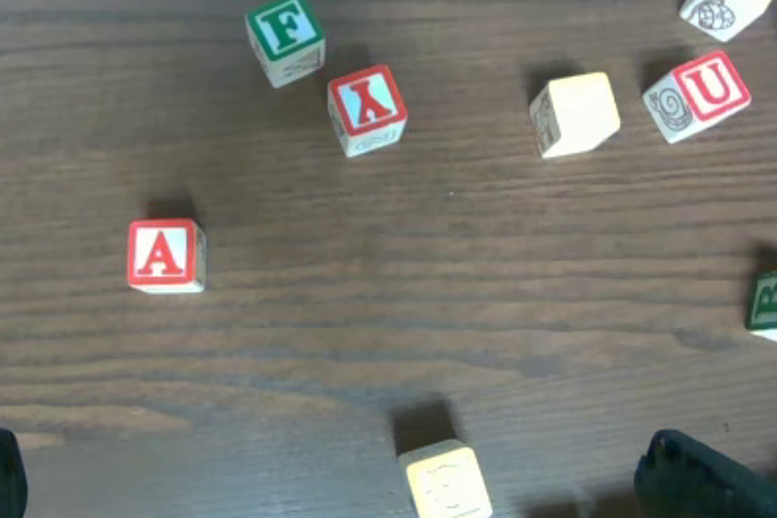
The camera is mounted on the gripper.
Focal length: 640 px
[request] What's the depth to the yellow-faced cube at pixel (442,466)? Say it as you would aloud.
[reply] twenty-seven centimetres
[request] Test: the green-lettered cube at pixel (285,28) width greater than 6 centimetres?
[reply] no
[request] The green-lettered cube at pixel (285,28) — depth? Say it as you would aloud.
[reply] thirty-one centimetres
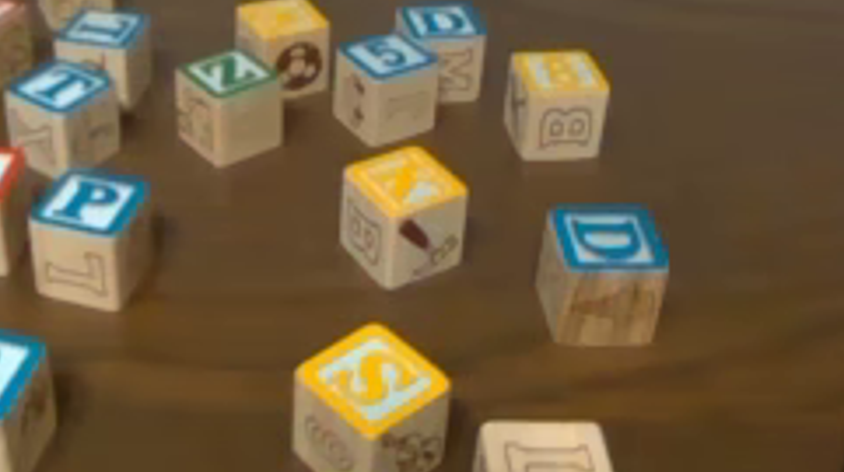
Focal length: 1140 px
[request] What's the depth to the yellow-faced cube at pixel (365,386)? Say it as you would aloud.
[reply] twenty-eight centimetres
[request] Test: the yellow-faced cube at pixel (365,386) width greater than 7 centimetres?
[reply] no
